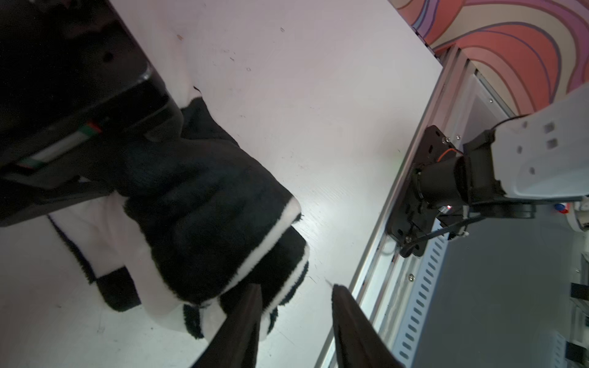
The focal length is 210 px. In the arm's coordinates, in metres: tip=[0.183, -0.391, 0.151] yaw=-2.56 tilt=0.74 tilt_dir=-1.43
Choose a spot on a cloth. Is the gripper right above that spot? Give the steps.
Cloth: pixel (191, 233)
Where the gripper would land: (275, 281)
Gap right in the picture ≈ -0.048 m
Gap up in the picture ≈ 0.027 m
Picture right, in the arm's axes = (cos(yaw), sin(yaw)) = (cos(-2.56), sin(-2.56)) = (-0.836, -0.549)
Picture up, in the arm's axes = (-sin(yaw), cos(yaw)) = (0.549, -0.836)
Move = gap right × picture right + gap up × picture up = -0.048 × (-0.836, -0.549) + 0.027 × (0.549, -0.836) = (0.055, 0.004) m
Target = tip + move = (0.183, -0.391) + (0.055, 0.004) = (0.238, -0.387) m
Distance to move = √(0.055² + 0.004²) = 0.055 m
Lined up (within 0.02 m)? 0.055 ≥ 0.02, so no
